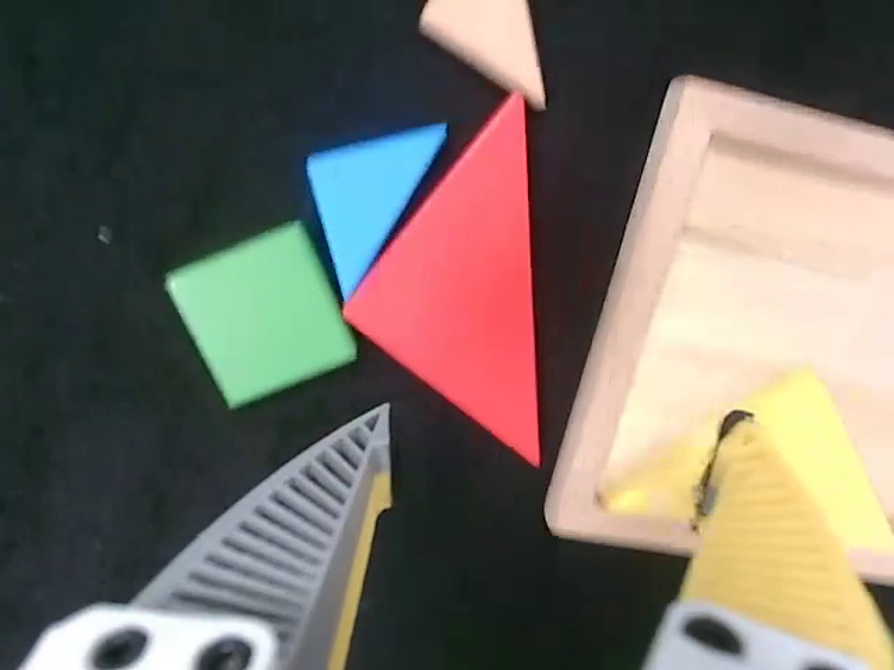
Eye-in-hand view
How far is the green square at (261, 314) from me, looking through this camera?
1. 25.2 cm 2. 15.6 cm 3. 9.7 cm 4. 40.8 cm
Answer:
2
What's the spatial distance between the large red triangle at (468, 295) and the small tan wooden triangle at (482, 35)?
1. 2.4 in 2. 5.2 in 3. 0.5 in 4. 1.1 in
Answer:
1
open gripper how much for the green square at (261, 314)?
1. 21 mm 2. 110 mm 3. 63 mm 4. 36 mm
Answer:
4
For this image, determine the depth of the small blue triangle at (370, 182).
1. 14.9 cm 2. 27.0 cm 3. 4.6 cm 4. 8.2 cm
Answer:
1
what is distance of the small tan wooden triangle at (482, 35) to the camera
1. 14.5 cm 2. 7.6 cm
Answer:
1
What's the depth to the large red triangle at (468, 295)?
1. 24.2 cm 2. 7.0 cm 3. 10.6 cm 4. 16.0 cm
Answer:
4
